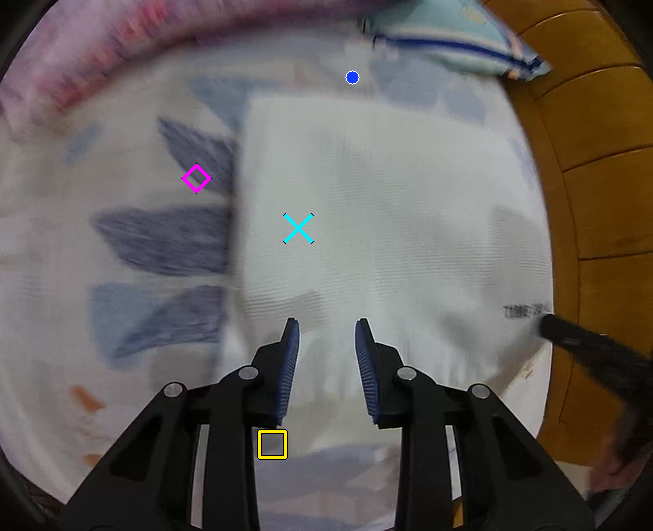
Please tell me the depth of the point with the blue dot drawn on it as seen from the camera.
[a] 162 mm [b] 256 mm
[b]
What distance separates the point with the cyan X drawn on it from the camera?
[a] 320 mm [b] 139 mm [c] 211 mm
[c]
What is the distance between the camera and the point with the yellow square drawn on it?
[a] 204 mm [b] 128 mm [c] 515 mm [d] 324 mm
[a]
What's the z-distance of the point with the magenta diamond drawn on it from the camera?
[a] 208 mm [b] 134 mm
[a]
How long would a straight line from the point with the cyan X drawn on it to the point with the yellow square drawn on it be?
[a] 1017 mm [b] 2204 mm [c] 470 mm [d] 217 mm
[d]
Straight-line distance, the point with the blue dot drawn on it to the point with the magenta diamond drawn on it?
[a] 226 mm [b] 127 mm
[a]
